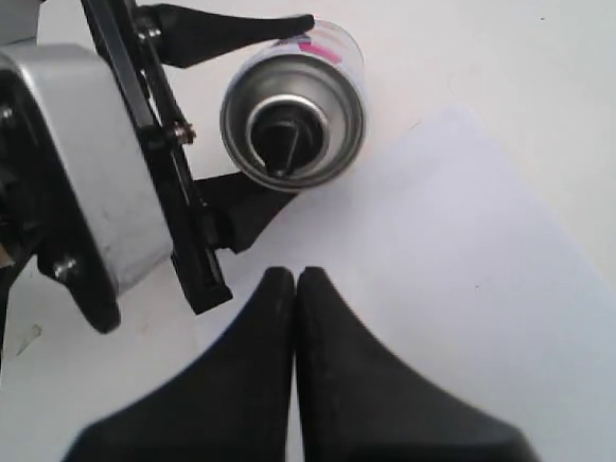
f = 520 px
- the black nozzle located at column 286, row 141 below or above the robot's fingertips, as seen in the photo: above
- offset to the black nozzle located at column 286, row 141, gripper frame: 0.1 cm to the left, 1.9 cm up, 9.7 cm forward
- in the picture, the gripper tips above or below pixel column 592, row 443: above
